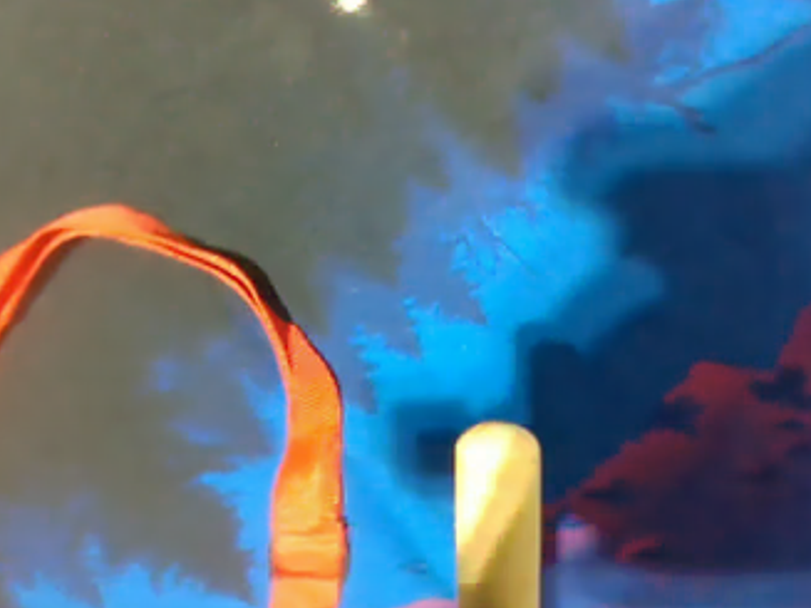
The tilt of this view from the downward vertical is 11 degrees.
